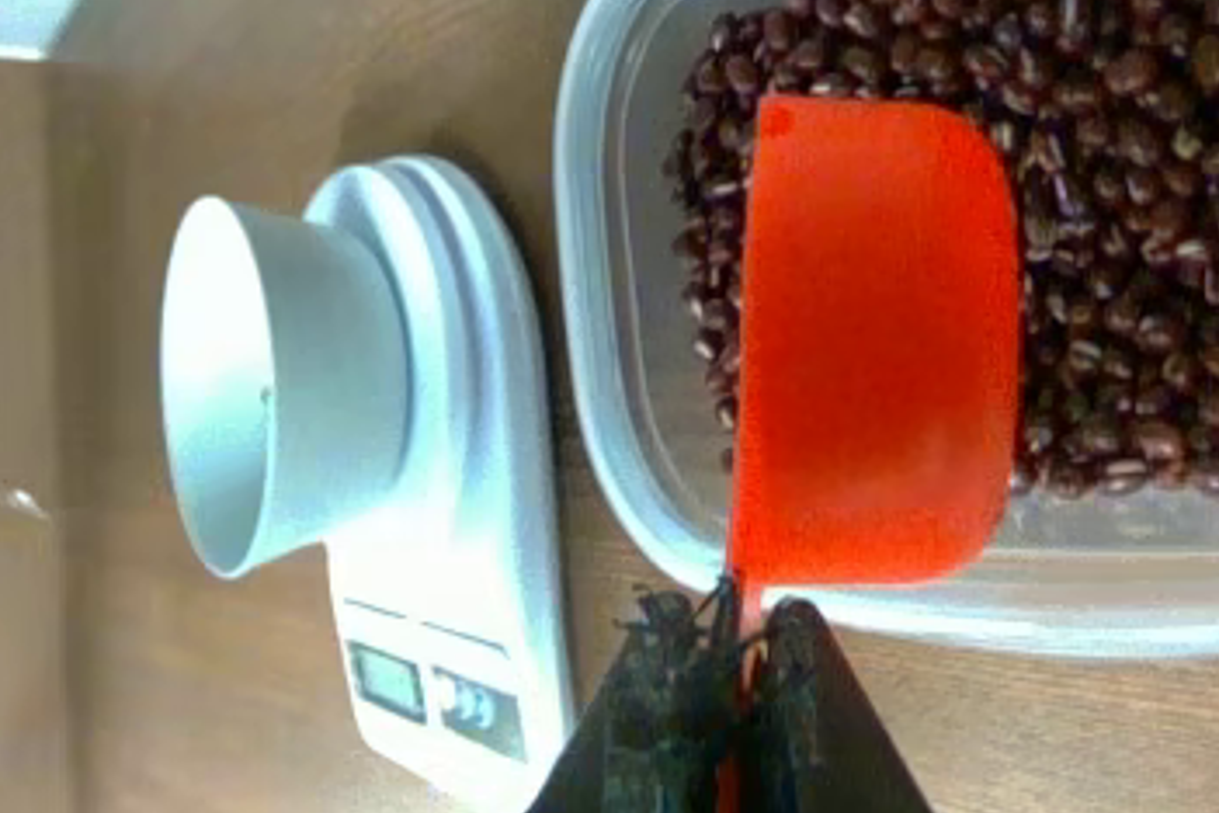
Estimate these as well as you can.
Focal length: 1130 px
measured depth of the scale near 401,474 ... 14.1 inches
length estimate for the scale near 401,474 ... 8.8 inches
